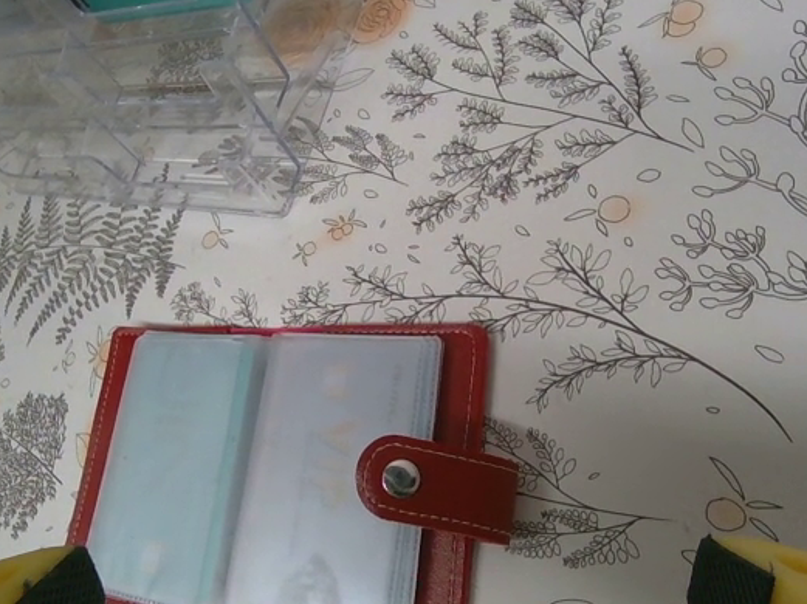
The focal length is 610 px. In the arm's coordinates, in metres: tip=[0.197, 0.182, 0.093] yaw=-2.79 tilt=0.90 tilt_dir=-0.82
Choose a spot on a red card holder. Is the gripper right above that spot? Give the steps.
Red card holder: at (467, 487)
Going straight down, the gripper lands at: (530, 570)
Gap right in the image ≈ -0.010 m
Gap up in the image ≈ 0.020 m
Image right, in the arm's axes = (cos(yaw), sin(yaw)) = (cos(-2.79), sin(-2.79)) = (-0.939, -0.344)
Image up, in the arm's axes = (-sin(yaw), cos(yaw)) = (0.344, -0.939)
Move = gap right * image right + gap up * image up = -0.010 * (-0.939, -0.344) + 0.020 * (0.344, -0.939) = (0.016, -0.015) m
Target = tip + move = (0.197, 0.182) + (0.016, -0.015) = (0.213, 0.167) m
Length of the move = sqrt(0.016^2 + (-0.015)^2) = 0.022 m
Lined up (within 0.02 m)? 0.022 >= 0.02, so no
